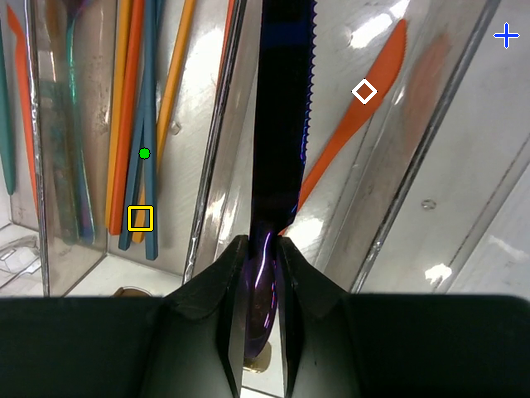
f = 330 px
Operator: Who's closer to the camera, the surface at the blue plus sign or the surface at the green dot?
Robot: surface at the blue plus sign
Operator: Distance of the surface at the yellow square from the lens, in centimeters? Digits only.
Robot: 21.7
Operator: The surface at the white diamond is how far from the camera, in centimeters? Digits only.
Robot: 16.8
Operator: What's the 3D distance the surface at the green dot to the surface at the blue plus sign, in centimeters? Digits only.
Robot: 19.5
